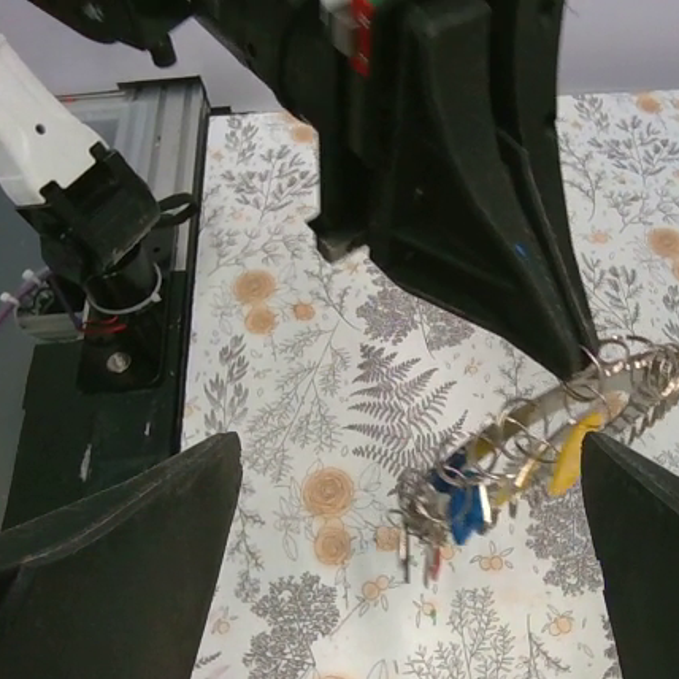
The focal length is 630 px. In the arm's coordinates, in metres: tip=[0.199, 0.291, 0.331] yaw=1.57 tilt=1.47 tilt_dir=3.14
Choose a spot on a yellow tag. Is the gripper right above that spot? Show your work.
Yellow tag: at (567, 465)
Going straight down, the gripper lands at: (400, 666)
Gap right in the image ~ 0.060 m
Gap up in the image ~ 0.033 m
Image right, in the arm's axes = (cos(yaw), sin(yaw)) = (cos(1.57), sin(1.57)) = (0.001, 1.000)
Image up, in the arm's axes = (-sin(yaw), cos(yaw)) = (-1.000, 0.001)
Move = gap right * image right + gap up * image up = 0.060 * (0.001, 1.000) + 0.033 * (-1.000, 0.001) = (-0.033, 0.060) m
New position = tip + move = (0.199, 0.291) + (-0.033, 0.060) = (0.166, 0.351) m
Length of the move = sqrt((-0.033)**2 + 0.060**2) = 0.068 m
Lined up (within 0.02 m)? 0.068 >= 0.02, so no
